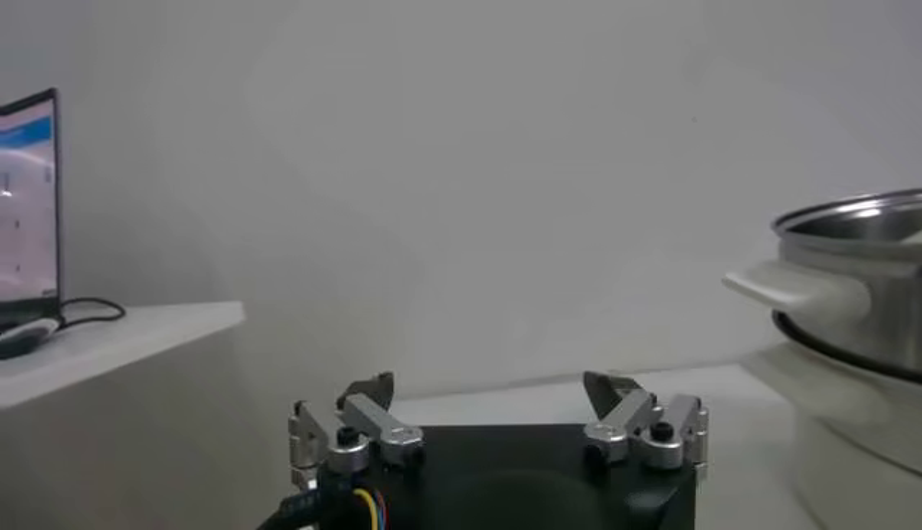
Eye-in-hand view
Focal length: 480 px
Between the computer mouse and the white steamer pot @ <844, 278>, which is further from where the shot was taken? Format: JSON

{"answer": "computer mouse"}

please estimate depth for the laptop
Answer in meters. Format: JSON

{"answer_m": 0.526}

